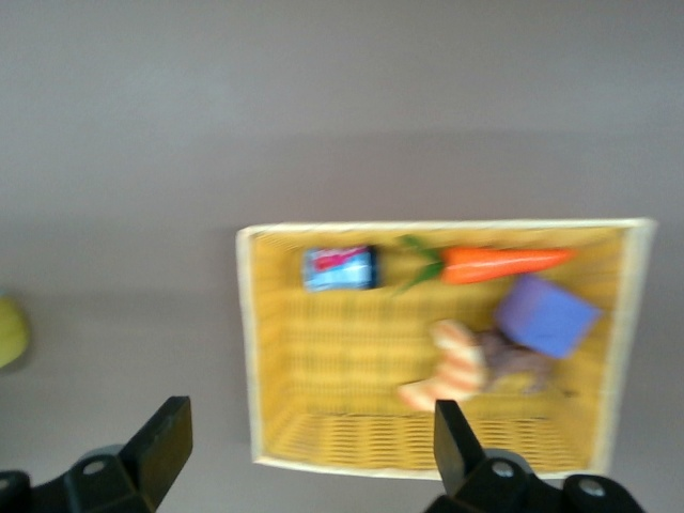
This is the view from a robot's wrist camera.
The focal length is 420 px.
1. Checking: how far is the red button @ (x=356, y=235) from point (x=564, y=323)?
I don't see the red button anywhere in the frame.
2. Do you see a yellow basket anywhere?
Yep
